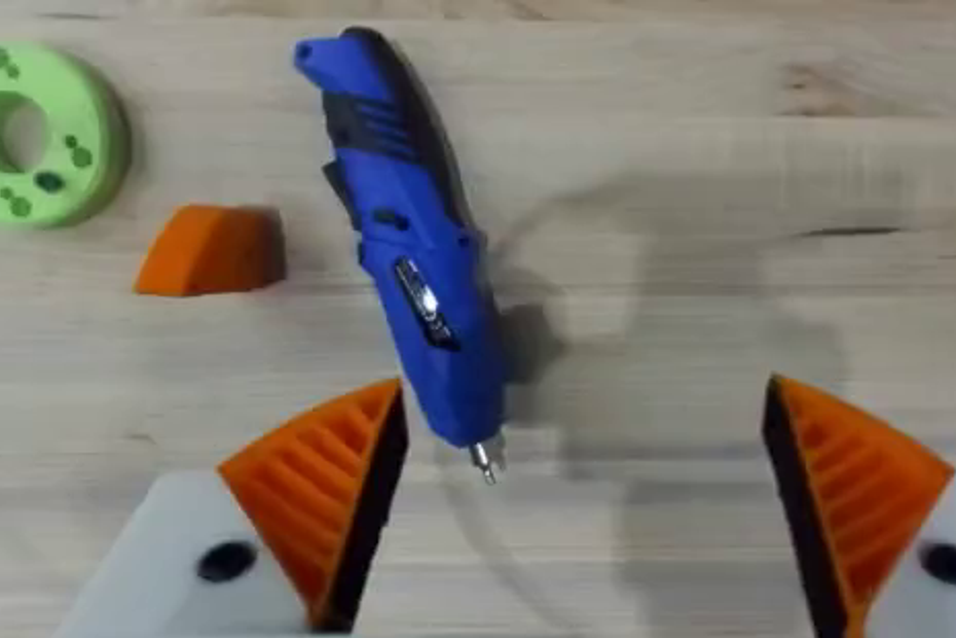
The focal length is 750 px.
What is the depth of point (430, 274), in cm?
34.9
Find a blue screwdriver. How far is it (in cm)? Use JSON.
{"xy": [406, 237], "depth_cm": 34.7}
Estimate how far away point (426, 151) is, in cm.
35.2
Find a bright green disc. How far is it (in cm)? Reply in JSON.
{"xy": [23, 132], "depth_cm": 37.2}
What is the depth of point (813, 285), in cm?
39.6
